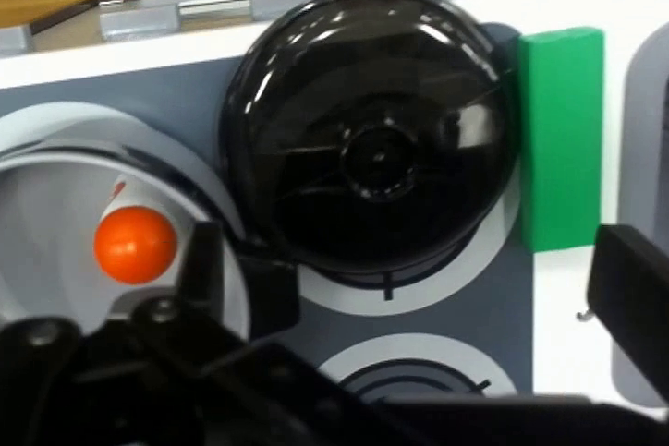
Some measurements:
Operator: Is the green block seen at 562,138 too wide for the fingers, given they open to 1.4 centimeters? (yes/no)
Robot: Yes.
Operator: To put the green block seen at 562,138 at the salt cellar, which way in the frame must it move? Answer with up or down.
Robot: Down.
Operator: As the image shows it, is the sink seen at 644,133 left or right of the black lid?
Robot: Right.
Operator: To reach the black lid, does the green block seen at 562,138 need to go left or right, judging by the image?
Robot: Left.
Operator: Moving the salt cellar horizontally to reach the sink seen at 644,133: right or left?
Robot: Right.
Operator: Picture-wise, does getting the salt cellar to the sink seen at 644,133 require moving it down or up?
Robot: Up.
